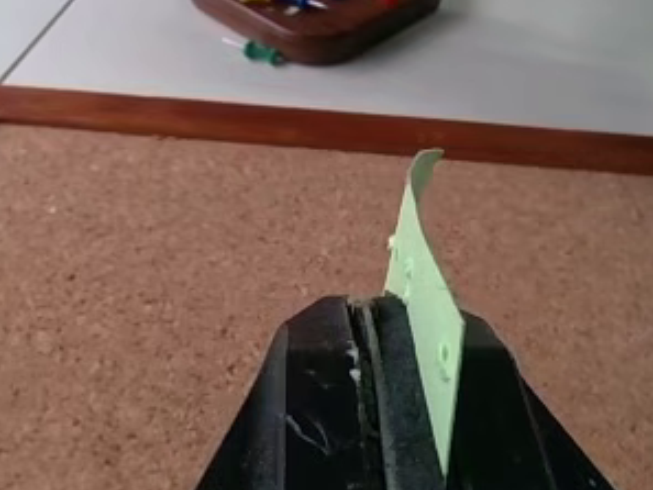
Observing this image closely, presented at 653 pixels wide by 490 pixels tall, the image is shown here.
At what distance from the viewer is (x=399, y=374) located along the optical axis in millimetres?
76

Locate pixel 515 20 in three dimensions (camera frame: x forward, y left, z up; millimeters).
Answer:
(364, -78, 93)

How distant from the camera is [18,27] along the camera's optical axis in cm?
37.5

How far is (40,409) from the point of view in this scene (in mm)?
209

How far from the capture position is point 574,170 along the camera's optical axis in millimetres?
283

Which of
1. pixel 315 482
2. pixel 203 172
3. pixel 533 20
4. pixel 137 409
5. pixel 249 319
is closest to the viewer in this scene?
pixel 315 482

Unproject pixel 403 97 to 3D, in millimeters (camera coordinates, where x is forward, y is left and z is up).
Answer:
(318, -28, 54)

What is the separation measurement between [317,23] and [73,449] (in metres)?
0.205

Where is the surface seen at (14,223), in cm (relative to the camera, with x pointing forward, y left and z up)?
(25.7, 9.4, 0.7)

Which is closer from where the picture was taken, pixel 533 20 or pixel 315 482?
pixel 315 482

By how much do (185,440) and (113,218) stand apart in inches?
3.26

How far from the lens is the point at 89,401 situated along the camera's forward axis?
0.695 feet

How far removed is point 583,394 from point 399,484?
0.166m

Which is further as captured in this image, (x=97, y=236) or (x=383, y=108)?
(x=383, y=108)

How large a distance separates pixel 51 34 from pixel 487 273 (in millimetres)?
218

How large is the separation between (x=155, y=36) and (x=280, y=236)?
14.6cm

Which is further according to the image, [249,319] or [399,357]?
[249,319]

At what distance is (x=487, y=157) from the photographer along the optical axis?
0.283m

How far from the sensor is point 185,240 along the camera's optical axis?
252mm

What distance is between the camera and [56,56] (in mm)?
346

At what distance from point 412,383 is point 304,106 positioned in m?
0.249

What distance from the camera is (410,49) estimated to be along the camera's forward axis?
0.345 m

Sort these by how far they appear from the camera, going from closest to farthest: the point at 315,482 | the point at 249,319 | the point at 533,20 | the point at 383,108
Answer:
the point at 315,482, the point at 249,319, the point at 383,108, the point at 533,20
